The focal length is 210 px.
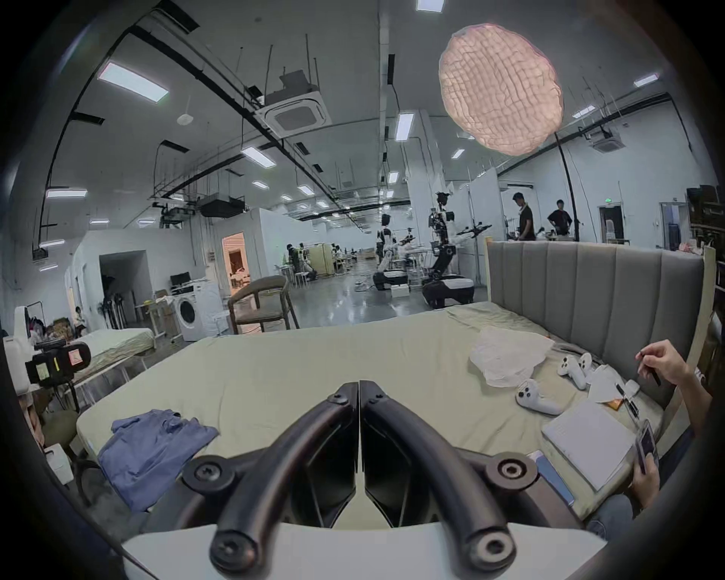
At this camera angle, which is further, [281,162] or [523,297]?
[281,162]

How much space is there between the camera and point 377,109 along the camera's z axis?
496.7 cm

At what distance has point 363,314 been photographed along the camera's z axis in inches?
121.21

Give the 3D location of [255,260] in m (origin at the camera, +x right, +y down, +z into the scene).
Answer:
(-3.956, -1.122, 7.282)

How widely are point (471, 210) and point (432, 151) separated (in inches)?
147.02

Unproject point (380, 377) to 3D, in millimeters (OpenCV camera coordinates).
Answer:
(58, 278, 648)

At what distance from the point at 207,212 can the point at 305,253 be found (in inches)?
158.50

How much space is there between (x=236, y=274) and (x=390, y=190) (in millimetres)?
6932

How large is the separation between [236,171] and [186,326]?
7.16 meters

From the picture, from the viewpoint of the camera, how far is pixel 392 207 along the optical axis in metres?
7.91

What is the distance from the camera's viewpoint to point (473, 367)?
593mm

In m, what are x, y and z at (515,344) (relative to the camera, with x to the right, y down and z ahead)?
(0.479, 0.169, 0.548)

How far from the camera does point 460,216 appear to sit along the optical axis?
371.1 centimetres

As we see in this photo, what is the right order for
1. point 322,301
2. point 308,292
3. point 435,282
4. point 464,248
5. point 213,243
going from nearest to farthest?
point 435,282 < point 464,248 < point 322,301 < point 308,292 < point 213,243

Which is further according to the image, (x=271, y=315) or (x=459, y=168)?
(x=459, y=168)

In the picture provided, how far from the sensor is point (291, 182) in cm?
770.2

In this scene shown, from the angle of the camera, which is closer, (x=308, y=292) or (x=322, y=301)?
(x=322, y=301)

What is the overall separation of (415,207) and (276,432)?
6477mm

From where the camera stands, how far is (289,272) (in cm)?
754.9

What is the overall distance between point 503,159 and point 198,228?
12.69 m

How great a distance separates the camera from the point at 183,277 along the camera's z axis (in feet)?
19.86

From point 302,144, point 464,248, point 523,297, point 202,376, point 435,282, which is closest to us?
point 202,376

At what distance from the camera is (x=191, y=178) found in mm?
4105
